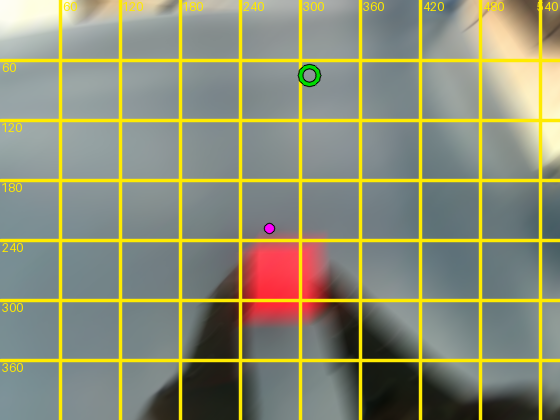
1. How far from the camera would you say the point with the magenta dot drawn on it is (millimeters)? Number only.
203
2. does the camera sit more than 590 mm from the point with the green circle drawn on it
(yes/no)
no
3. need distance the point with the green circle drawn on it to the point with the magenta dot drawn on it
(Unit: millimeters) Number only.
128
